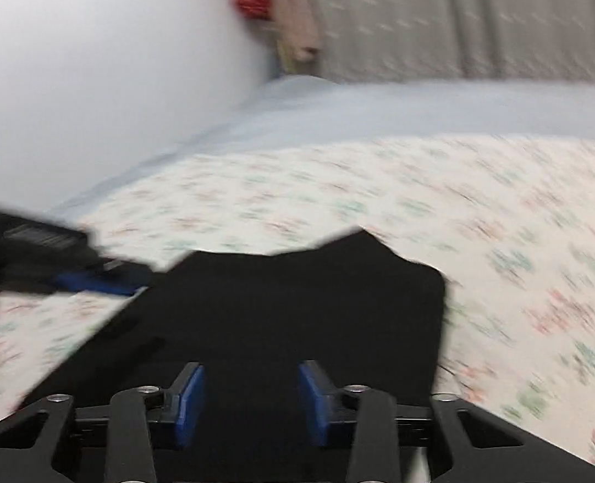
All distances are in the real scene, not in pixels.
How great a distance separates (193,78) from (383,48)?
1.001 metres

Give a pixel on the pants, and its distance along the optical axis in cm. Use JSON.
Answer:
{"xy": [297, 310], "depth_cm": 30.5}

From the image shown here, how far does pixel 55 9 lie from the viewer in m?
1.210

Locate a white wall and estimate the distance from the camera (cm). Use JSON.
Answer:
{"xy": [6, 30], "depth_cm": 105.2}

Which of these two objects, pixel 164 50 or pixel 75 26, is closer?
pixel 75 26

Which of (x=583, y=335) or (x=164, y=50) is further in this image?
(x=164, y=50)

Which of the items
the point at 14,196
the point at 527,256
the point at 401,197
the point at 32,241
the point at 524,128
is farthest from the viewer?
the point at 14,196

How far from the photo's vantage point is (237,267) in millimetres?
402

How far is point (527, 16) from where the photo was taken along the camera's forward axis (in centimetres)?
150.0

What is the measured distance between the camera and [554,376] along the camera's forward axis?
8.65 inches

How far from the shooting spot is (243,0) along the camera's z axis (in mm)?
2069

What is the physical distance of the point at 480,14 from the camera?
5.359 ft

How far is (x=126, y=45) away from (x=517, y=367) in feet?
6.011

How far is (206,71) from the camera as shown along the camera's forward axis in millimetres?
1933

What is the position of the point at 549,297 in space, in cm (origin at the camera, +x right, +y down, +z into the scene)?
(20.6, 4.1, 28.3)

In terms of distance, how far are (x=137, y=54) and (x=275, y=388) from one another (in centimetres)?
178.0

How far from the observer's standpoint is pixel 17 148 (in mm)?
1182

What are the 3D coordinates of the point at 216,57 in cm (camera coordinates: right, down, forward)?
(-40.8, -98.6, 198.9)

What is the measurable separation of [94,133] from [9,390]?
141.6 centimetres
